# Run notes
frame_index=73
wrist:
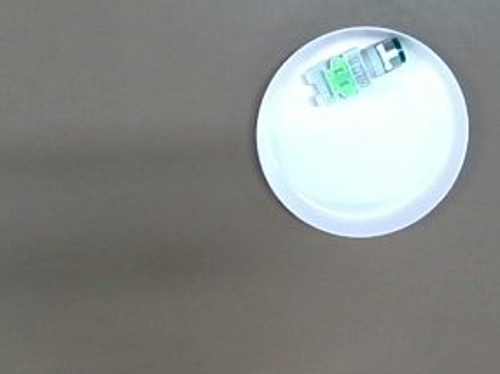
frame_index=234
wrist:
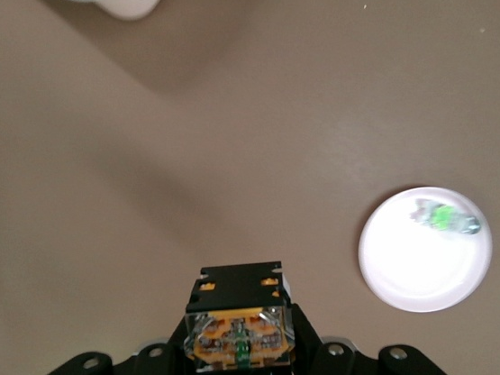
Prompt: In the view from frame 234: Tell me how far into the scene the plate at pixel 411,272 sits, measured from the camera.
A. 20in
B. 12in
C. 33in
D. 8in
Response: A

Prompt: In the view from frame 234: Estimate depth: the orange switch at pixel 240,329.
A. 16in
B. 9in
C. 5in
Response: C

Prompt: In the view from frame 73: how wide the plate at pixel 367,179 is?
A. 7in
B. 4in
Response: A

